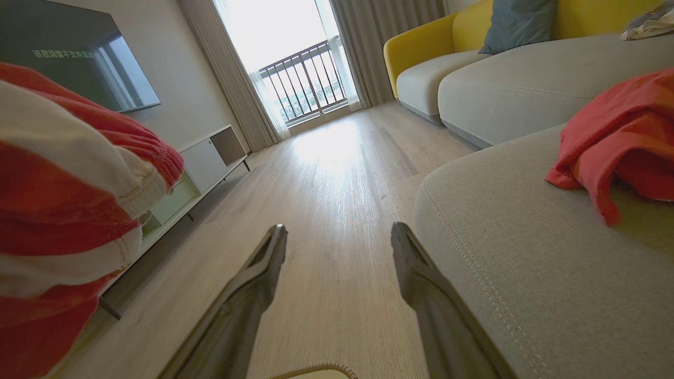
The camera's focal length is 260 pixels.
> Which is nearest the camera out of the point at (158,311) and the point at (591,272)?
The point at (591,272), I think.
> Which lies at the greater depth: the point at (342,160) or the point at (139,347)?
The point at (342,160) is farther.
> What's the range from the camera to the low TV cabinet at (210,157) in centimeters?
It's 205.5 centimetres away.
